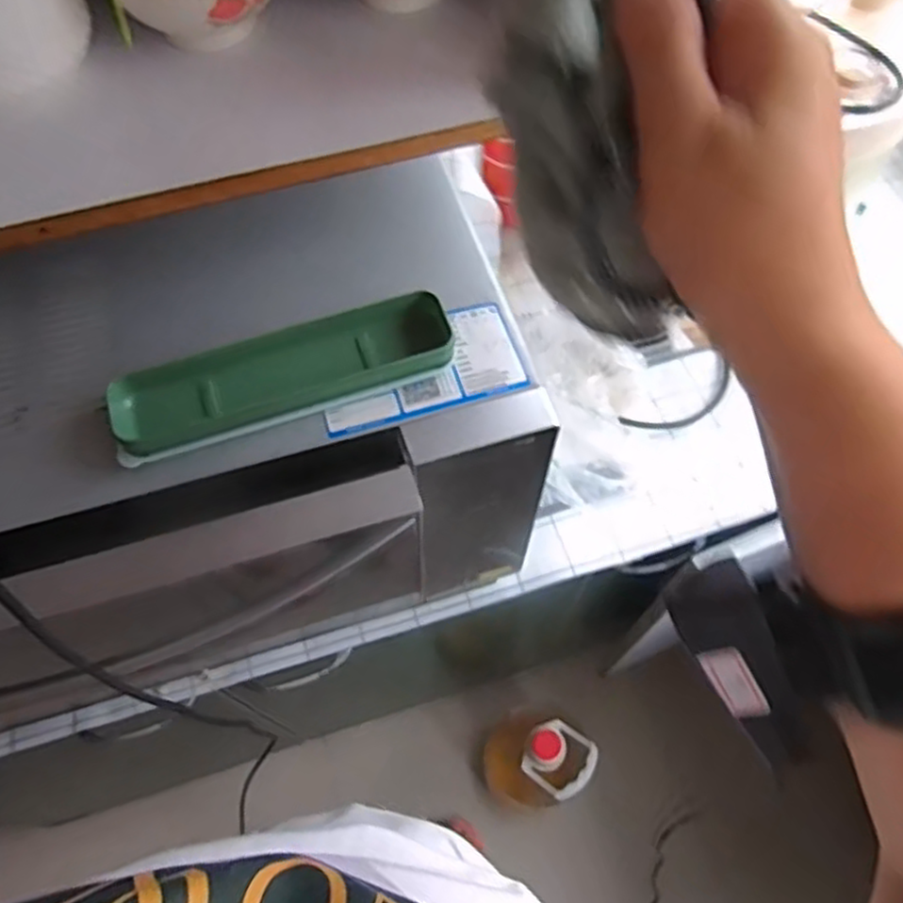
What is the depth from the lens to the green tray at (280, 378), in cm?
42.8
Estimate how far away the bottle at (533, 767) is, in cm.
113.3
